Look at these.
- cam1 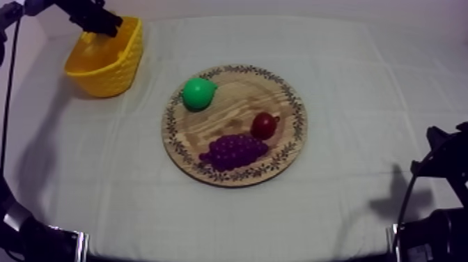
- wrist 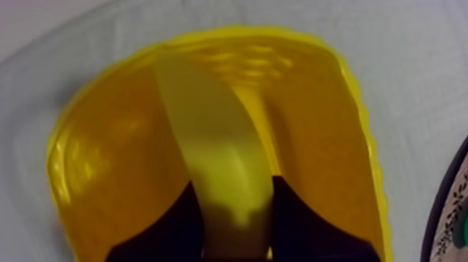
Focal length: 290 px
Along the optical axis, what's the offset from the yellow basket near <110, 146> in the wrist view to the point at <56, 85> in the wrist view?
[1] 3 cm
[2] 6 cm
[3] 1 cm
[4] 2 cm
2

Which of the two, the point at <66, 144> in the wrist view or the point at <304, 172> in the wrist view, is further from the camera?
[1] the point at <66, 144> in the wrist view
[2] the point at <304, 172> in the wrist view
2

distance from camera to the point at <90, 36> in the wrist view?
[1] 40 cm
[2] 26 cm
2

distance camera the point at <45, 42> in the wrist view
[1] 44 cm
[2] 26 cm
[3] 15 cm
2

